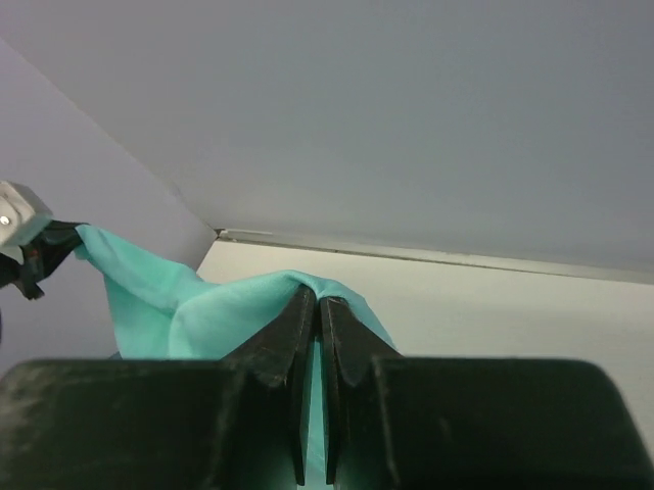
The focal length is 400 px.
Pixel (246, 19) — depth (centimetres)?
about 48.6 centimetres
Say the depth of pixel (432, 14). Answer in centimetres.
about 39.9 centimetres
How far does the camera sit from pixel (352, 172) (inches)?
about 26.2 inches
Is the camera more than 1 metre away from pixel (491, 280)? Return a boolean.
false
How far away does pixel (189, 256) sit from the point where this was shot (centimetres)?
about 106.6 centimetres
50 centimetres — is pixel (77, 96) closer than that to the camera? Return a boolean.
false
